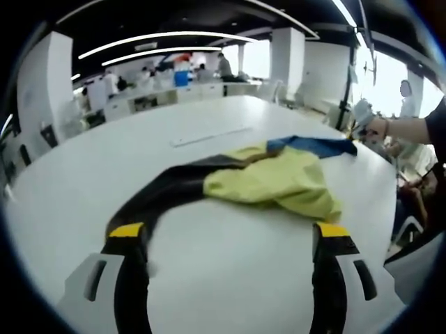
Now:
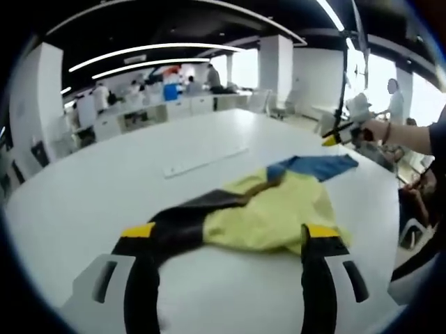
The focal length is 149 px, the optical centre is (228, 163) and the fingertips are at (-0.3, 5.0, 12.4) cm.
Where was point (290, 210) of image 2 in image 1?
[284, 176]
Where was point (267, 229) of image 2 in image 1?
[261, 186]
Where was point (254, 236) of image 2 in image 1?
[248, 191]
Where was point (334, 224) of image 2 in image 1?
[323, 187]
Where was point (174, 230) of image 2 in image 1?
[177, 182]
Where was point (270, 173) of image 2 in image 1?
[270, 146]
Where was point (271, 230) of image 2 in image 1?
[264, 187]
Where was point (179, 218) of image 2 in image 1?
[183, 174]
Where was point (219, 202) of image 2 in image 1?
[220, 163]
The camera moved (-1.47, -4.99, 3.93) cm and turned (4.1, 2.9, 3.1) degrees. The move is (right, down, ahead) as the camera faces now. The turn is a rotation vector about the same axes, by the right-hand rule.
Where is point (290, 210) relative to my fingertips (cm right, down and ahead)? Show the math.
In image 1: (284, 176)
Lens distortion: too large to triangulate
Depth ~ 25.4 cm
Right of the camera ~ 11.7 cm
Down from the camera ~ 8.9 cm
Offset = (right, down, depth) - fingertips = (11.7, 8.9, 25.4) - (-0.3, 5.0, 12.4) = (12.0, 3.9, 13.0) cm
Between the fingers? no
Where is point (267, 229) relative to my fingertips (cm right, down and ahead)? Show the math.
In image 1: (261, 186)
Lens distortion: too large to triangulate
Depth ~ 21.4 cm
Right of the camera ~ 6.3 cm
Down from the camera ~ 10.5 cm
Offset = (right, down, depth) - fingertips = (6.3, 10.5, 21.4) - (-0.3, 5.0, 12.4) = (6.6, 5.5, 9.0) cm
Between the fingers? no
